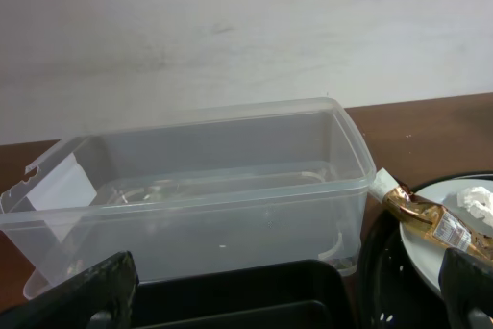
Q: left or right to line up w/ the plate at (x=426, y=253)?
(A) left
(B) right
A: (B) right
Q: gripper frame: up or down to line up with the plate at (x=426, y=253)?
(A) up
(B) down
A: (B) down
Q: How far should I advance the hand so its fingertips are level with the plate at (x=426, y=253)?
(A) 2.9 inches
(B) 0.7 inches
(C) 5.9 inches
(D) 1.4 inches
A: (C) 5.9 inches
